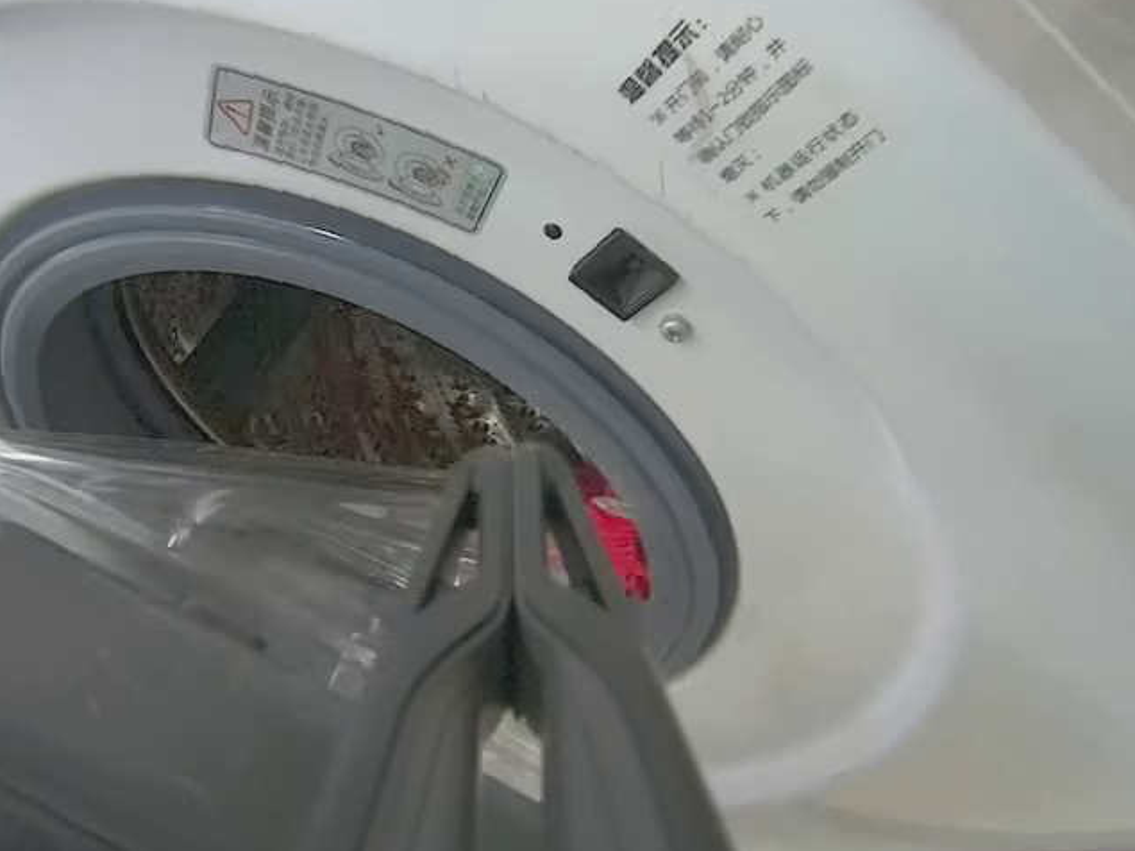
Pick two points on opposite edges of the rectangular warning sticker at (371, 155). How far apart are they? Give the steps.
True span ≈ 8.1 cm
Edges: (212, 100), (494, 198)
Span in pixels = √((494 - 212)² + (198 - 100)²) = 299 px
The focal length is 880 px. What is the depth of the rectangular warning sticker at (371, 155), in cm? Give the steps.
Depth = focal length × true span / span in pixels = 880 × 8.1 / 299 = 23.8 cm
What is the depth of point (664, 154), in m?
0.186
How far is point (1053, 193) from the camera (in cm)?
16.7
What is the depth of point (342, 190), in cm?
24.7
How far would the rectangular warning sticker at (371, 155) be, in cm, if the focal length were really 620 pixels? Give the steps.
Depth = focal length × true span / span in pixels = 620 × 8.1 / 299 = 16.8 cm
